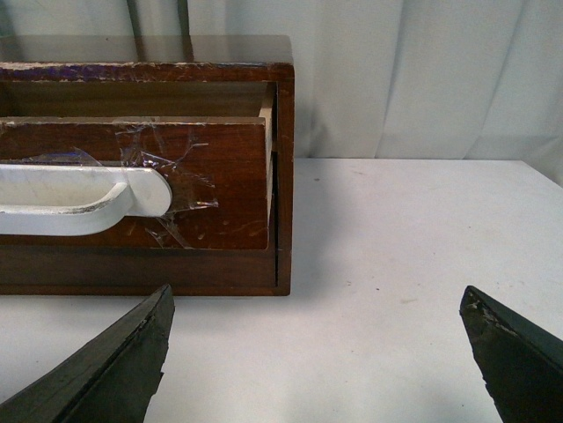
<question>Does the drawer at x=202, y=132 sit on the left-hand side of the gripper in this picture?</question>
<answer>Yes.</answer>
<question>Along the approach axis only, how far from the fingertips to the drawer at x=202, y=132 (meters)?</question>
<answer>0.096 meters.</answer>
